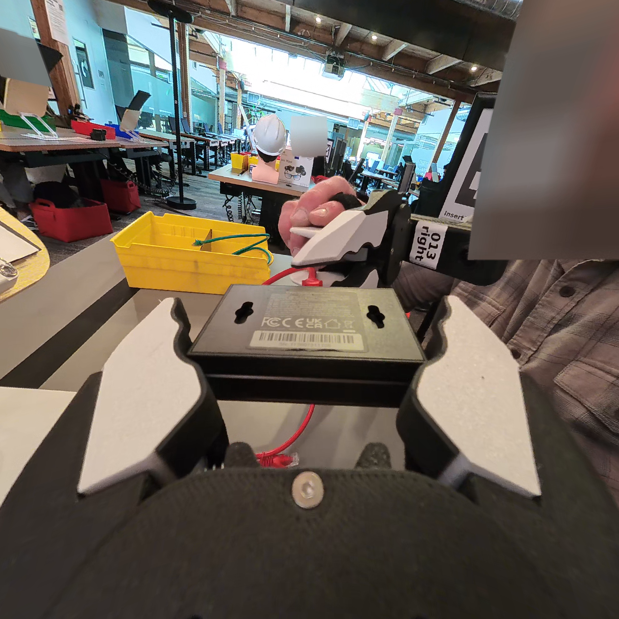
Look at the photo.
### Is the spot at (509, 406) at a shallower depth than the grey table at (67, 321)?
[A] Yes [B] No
A

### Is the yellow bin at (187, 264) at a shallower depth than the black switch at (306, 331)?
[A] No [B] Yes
A

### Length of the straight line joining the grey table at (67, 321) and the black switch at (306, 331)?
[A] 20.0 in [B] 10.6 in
A

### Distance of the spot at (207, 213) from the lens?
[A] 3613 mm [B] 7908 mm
A

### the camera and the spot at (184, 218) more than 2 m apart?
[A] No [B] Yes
A

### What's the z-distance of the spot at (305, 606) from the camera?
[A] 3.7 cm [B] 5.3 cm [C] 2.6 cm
A

